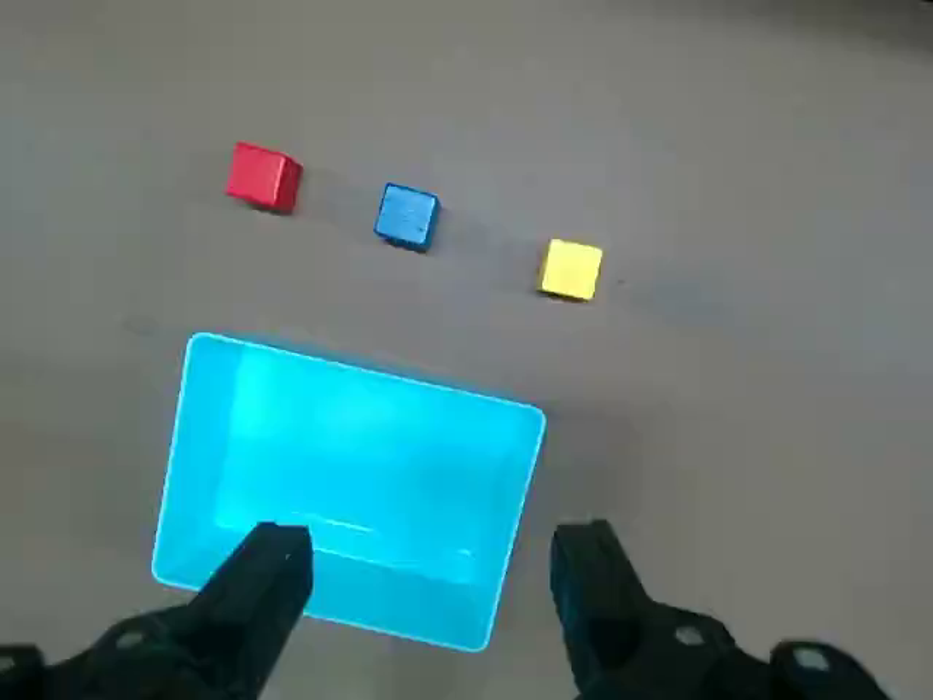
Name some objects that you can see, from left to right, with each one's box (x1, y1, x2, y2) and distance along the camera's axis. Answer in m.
blue plastic bin: [152, 334, 545, 652]; 0.606 m
red cube: [226, 141, 302, 213]; 0.520 m
blue cube: [375, 182, 440, 252]; 0.521 m
yellow cube: [539, 239, 602, 300]; 0.528 m

